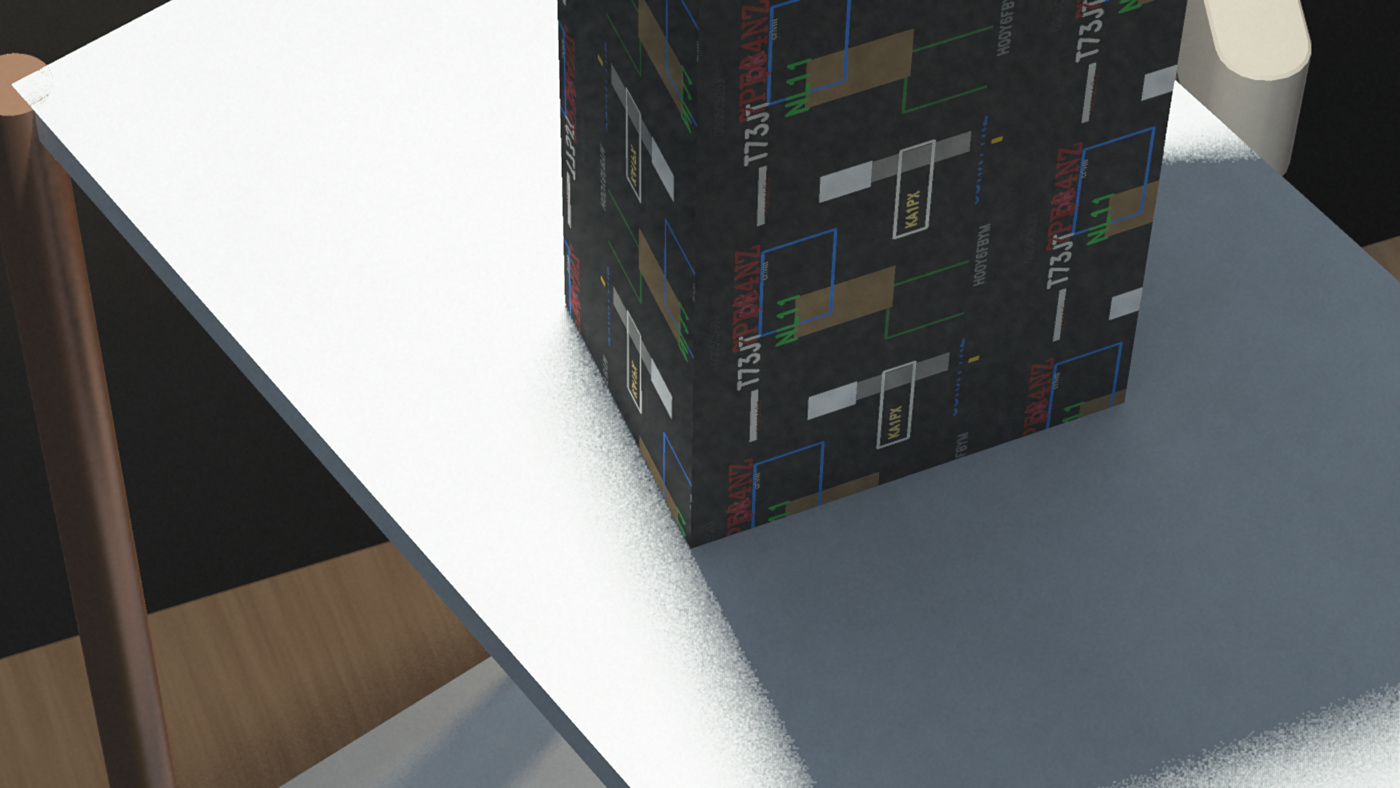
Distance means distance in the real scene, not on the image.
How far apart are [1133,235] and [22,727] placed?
2.574 feet

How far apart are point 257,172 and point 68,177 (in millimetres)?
54

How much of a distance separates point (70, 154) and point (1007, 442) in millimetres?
191

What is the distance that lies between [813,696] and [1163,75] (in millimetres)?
125

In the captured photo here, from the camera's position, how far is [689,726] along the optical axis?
2.278ft

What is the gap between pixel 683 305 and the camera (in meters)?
0.668

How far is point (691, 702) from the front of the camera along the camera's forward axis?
0.697 m

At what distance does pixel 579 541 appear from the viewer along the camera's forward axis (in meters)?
0.718

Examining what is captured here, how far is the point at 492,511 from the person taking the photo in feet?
2.368

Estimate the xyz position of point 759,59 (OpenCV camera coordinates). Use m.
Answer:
(0.009, -0.052, 0.619)

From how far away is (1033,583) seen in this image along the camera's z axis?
714 millimetres

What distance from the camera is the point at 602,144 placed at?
2.250 ft

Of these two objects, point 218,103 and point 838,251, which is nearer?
point 838,251

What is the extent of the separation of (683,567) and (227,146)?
0.132 m

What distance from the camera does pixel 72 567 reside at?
0.903 metres

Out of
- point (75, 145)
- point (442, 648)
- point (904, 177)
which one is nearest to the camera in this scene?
point (904, 177)

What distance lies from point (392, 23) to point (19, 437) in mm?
702

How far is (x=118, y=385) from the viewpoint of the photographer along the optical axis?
1462mm

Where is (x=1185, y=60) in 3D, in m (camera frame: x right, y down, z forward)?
(0.153, -0.105, 1.262)

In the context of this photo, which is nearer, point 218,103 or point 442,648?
point 218,103

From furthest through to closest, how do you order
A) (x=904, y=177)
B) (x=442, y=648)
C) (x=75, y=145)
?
1. (x=442, y=648)
2. (x=75, y=145)
3. (x=904, y=177)

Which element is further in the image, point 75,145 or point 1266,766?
point 75,145

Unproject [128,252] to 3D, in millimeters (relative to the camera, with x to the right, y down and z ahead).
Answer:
(-201, -50, 1408)
